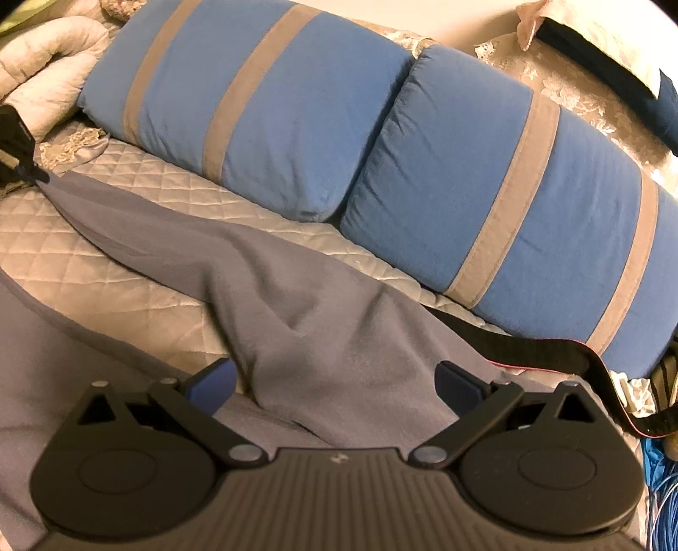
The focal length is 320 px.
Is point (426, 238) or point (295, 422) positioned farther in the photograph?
point (426, 238)

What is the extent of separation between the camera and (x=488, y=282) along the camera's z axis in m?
0.356

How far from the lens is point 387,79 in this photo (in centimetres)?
36.7

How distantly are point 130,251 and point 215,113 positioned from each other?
0.807ft

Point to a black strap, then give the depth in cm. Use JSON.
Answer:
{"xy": [551, 352], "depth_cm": 31.1}

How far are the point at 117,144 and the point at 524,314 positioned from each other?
716 millimetres

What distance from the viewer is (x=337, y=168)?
38.8 cm

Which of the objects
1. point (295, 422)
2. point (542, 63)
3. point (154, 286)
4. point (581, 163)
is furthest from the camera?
point (542, 63)

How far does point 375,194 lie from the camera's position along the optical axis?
14.92 inches

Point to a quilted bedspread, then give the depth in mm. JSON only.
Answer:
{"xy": [106, 286], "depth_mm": 221}

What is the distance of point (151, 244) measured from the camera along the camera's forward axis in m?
0.273

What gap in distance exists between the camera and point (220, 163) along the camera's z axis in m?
0.408

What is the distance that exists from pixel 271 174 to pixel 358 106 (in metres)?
0.150

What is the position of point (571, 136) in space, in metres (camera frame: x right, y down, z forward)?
(0.308, -0.200, 0.291)

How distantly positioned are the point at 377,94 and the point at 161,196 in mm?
328

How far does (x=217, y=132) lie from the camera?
15.28 inches

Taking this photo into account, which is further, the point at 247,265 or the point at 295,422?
the point at 247,265

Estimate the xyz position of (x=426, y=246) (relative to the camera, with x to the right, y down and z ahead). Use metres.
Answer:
(0.110, -0.052, 0.371)

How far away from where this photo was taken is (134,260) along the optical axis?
249mm

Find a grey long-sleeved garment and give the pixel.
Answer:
[322,305]
